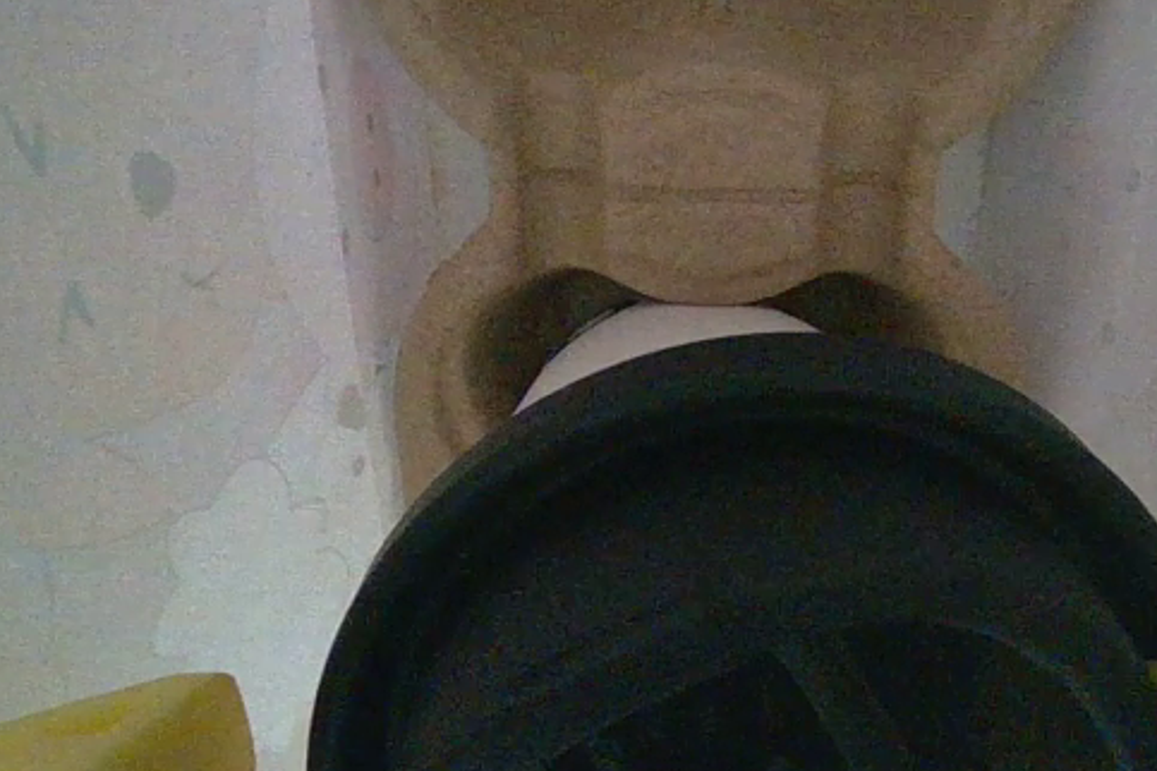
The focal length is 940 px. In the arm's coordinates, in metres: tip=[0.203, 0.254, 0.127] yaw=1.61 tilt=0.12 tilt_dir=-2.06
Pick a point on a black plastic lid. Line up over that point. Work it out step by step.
Black plastic lid: pixel (743, 621)
Going straight down, the gripper lands at: (684, 711)
Error right in the image ≈ 0.006 m
Error up in the image ≈ 0.018 m
Image right, in the arm's axes = (cos(yaw), sin(yaw)) = (cos(1.61), sin(1.61)) = (-0.039, 0.999)
Image up, in the arm's axes = (-sin(yaw), cos(yaw)) = (-0.999, -0.039)
Move = error right * image right + error up * image up = 0.006 * (-0.039, 0.999) + 0.018 * (-0.999, -0.039) = (-0.018, 0.005) m
New position = tip + move = (0.203, 0.254) + (-0.018, 0.005) = (0.185, 0.259) m
Length of the move = sqrt((-0.018)^2 + 0.005^2) = 0.019 m
Lined up already (within 0.02 m)? 0.019 < 0.02, so yes
